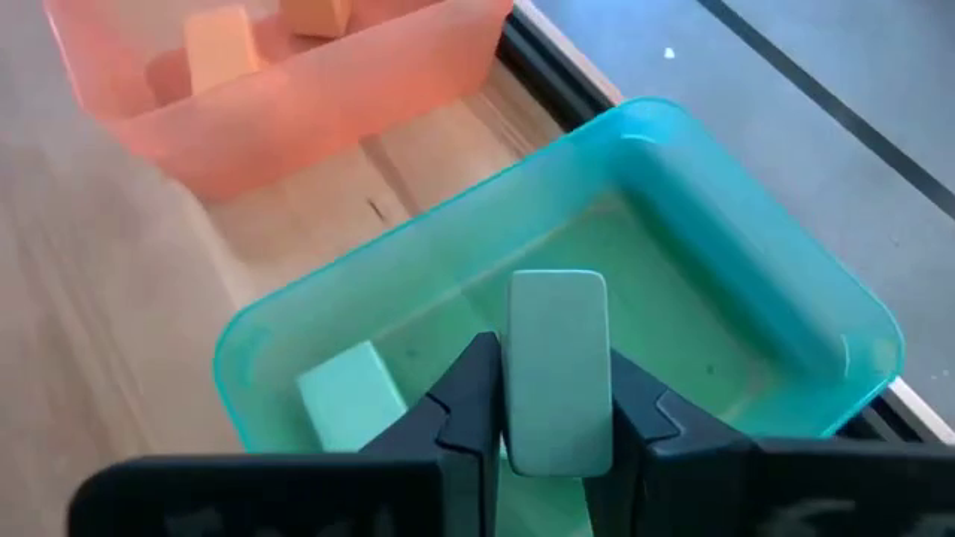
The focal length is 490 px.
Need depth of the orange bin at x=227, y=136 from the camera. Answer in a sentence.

I'd estimate 19.6 cm.

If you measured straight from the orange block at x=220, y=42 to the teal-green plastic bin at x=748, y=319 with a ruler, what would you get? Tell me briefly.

Estimated: 28.6 cm.

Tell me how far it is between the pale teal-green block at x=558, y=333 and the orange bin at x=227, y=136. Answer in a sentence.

They're about 18.0 cm apart.

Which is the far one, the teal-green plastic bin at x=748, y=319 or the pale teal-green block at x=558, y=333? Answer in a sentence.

I think the teal-green plastic bin.

